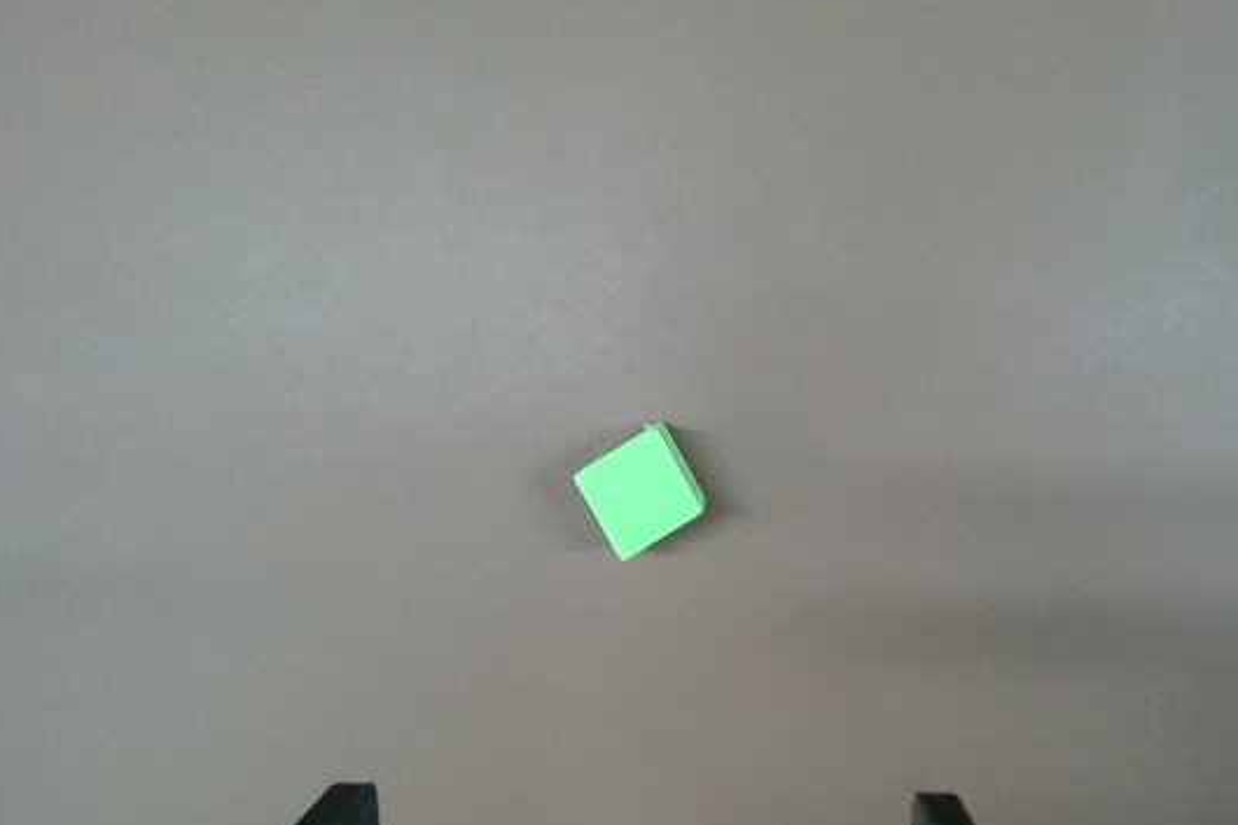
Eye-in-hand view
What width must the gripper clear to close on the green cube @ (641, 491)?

6.3 cm

